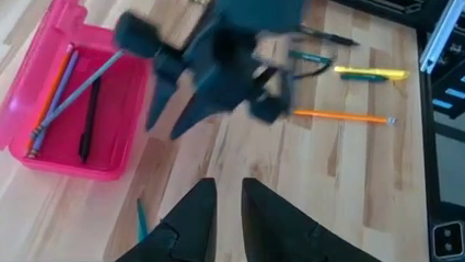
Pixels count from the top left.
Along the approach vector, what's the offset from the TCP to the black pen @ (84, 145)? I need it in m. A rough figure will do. About 0.33 m along the axis.
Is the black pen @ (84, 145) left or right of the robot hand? left
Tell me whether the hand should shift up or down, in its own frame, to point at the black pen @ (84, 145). It's down.
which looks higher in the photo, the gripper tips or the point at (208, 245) The gripper tips are higher in the photo.
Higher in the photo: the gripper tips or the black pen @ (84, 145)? The black pen @ (84, 145) is higher in the photo.
